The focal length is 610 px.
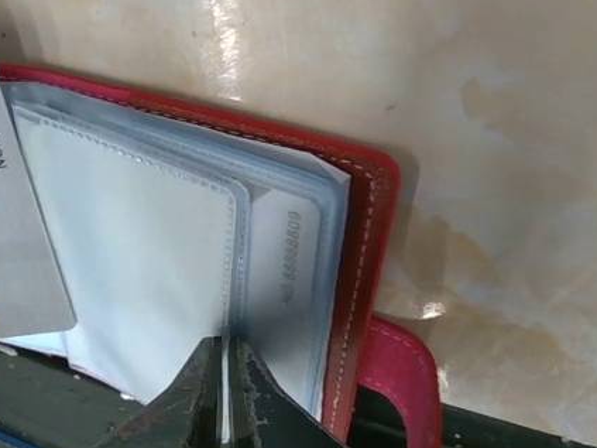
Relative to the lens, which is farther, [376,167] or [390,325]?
[390,325]

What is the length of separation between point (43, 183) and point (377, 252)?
82 millimetres

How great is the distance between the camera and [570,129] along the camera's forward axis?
9.9 centimetres

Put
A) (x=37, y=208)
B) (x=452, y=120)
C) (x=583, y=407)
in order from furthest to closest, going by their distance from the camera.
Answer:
(x=37, y=208) → (x=583, y=407) → (x=452, y=120)

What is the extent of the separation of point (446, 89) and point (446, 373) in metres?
0.06

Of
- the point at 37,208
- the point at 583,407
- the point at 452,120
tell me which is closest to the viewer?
the point at 452,120

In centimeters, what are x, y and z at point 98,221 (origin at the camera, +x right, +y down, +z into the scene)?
(-4.8, -0.1, 14.3)

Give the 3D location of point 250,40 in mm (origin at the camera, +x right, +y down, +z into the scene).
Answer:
(-9, -33, 112)

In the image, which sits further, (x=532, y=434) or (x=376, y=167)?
(x=532, y=434)

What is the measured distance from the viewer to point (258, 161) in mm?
117

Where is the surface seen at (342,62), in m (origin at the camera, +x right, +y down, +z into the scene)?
(0.007, -0.027, 0.108)

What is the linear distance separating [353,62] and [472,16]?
20 millimetres

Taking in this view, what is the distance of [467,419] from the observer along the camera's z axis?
0.473 ft

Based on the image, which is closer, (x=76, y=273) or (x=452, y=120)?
(x=452, y=120)

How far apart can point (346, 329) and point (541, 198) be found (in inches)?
1.96

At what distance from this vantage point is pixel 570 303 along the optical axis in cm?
11.5

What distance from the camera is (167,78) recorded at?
12.4cm

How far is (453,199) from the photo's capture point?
0.370 ft

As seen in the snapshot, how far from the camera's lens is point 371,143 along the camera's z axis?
0.11 m

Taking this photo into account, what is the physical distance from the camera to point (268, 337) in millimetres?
140

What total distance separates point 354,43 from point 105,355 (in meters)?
0.12

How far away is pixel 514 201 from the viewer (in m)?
0.11

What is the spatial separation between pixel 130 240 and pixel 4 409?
15.4cm
